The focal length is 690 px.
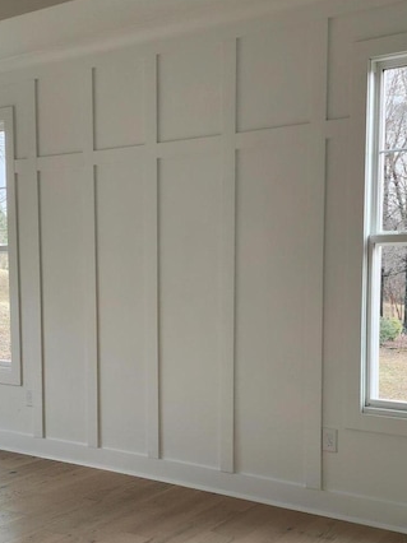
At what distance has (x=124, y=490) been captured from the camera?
156 inches

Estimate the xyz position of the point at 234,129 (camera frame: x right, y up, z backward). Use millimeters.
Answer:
(164, 776, -3873)

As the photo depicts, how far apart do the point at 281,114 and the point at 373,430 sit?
171 centimetres

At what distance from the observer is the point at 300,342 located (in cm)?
368

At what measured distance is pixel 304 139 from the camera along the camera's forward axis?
3660mm

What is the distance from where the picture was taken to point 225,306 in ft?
12.8

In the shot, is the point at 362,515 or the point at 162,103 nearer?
the point at 362,515

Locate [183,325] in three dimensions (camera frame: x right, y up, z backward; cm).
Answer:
(-12, -33, -408)

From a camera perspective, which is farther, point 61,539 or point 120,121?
point 120,121

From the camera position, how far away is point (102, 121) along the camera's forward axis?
4.38 m

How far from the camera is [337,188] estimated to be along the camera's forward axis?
357 centimetres

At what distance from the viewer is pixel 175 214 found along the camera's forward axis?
409 cm

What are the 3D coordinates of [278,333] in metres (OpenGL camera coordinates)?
(0.41, -0.34, -3.75)

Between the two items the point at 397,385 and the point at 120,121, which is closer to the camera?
the point at 397,385

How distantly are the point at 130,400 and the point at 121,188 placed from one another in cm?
133

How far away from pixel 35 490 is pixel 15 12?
2.74 meters

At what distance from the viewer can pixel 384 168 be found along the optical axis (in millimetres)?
3524

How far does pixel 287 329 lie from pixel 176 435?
39.0 inches

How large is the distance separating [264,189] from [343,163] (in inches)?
17.6

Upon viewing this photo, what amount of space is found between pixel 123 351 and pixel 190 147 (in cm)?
132

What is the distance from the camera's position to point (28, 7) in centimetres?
386
